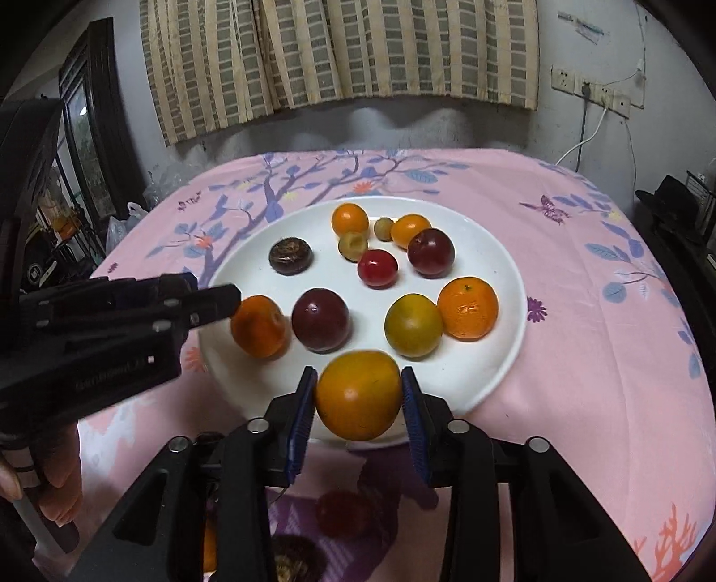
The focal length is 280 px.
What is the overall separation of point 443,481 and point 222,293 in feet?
0.43

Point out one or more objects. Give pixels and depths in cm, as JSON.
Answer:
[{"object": "yellow-green fruit", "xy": [413, 324], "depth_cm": 16.5}, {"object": "orange fruit", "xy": [358, 394], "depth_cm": 9.6}]

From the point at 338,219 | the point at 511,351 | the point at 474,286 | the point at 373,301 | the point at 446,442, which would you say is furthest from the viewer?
the point at 338,219

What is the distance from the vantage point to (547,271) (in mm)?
224

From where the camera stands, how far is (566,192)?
1.063 feet

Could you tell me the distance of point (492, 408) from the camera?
5.81 inches

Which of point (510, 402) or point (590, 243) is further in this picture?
point (590, 243)

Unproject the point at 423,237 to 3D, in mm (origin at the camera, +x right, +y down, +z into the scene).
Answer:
(52, -56, 218)

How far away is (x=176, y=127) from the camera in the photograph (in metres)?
0.80

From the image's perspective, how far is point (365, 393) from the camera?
0.10m

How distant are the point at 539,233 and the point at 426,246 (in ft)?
0.55

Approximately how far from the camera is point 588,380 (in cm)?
14.6

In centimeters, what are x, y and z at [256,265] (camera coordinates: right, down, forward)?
(-10.3, -3.9, 26.0)

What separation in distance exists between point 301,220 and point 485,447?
276 millimetres

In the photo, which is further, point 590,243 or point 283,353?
point 590,243

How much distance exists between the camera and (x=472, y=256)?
232 millimetres

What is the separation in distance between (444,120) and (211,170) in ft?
2.34

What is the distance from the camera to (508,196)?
323 millimetres
